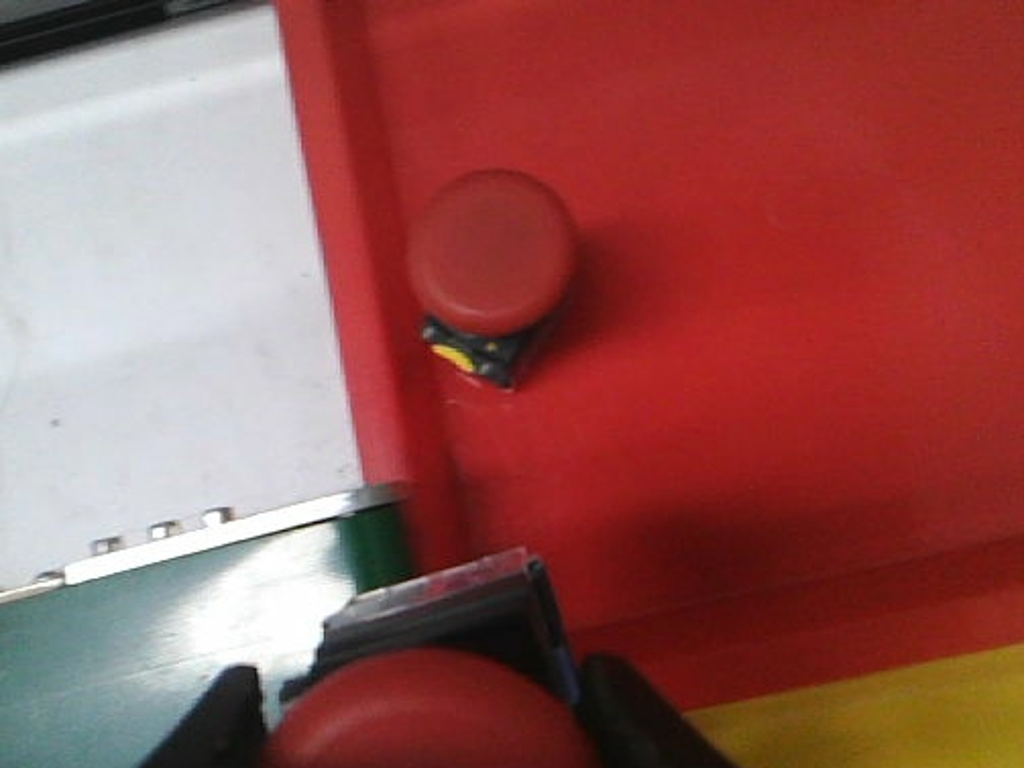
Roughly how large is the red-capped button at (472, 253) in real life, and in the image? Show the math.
Physical size ≈ 3.7 cm
Edges: (408, 253), (573, 253)
Size in the image = 573 − 408 = 165 px
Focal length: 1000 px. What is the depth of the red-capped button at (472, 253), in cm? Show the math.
Depth = focal length × physical size ÷ size in the image = 1000 × 3.7 ÷ 165 = 22.4 cm
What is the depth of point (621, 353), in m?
0.296
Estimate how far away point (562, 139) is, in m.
0.306
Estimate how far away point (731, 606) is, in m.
0.278
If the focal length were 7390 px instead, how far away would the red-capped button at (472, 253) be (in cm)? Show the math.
Depth = focal length × physical size ÷ size in the image = 7390 × 3.7 ÷ 165 = 165.7 cm
